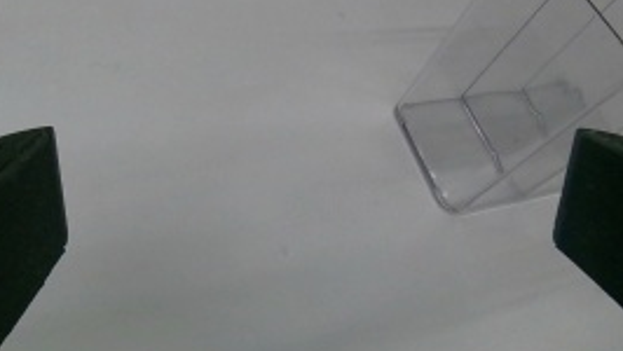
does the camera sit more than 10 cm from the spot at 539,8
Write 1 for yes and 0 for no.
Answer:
1
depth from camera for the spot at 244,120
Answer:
I'd say 21.7 cm.
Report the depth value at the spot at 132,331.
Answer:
The camera is 16.2 cm from the spot at 132,331.
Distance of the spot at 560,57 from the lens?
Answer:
Approximately 15.9 cm.
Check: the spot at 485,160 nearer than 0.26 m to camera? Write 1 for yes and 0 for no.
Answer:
1
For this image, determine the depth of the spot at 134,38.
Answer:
About 22.0 cm.
